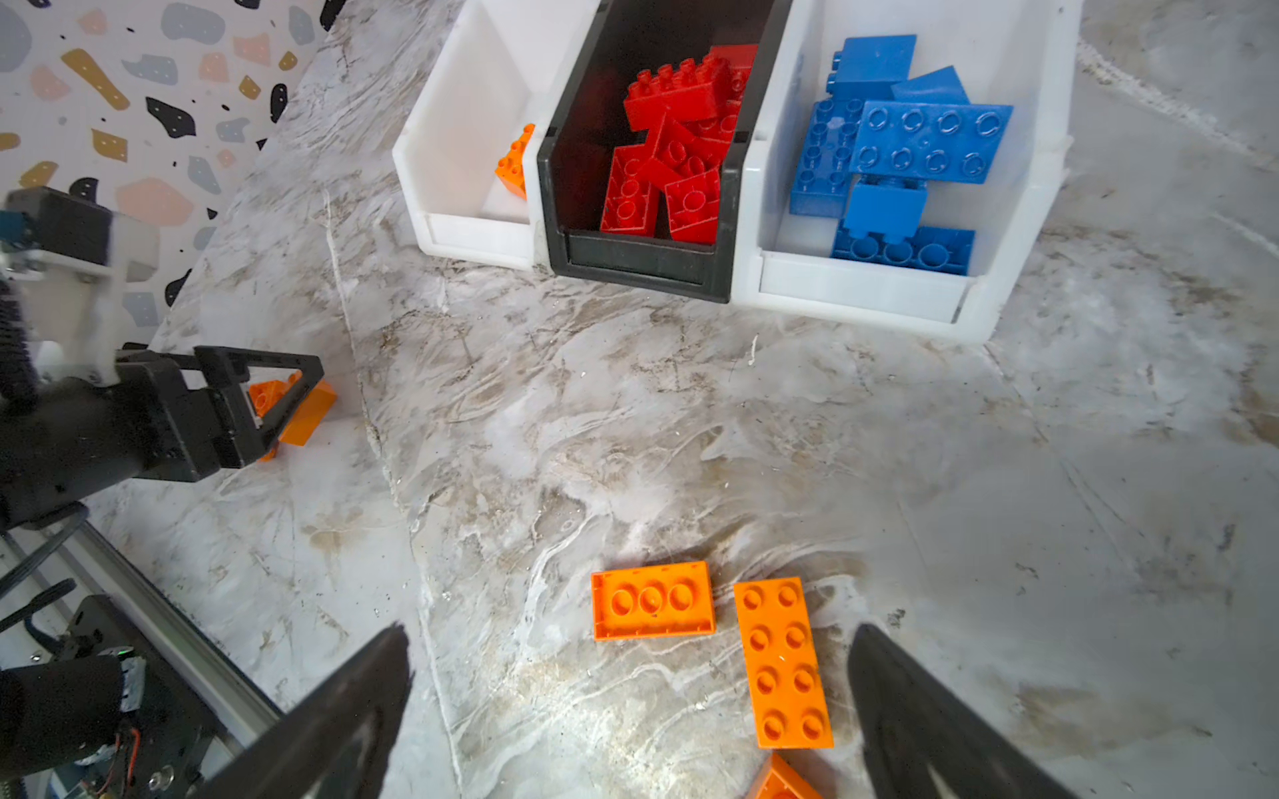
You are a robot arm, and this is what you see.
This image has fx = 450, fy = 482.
**Give your best guess for how wide the orange brick at <788, 700> is. In millimeters, please. No need to be exact. Reply in plain English.**
About 31 mm, judging by the image.

**distance camera the orange brick at <788, 700>
In millimeters, please. No need to be exact. Reply in plain English.**
197 mm or so.

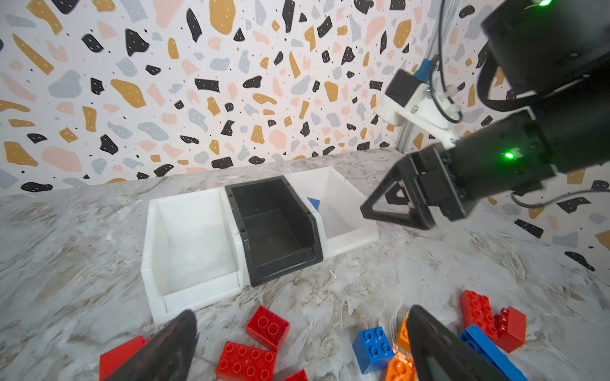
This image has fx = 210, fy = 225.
**Give your best guess for how wide the black bin at <276, 223> is. In millimeters, please. No need to be exact. Reply in plain English.**
About 118 mm, judging by the image.

**distance camera the studded blue lego at <371, 345>
In millimeters, please. No need to be exact. Reply in plain English.**
254 mm or so.

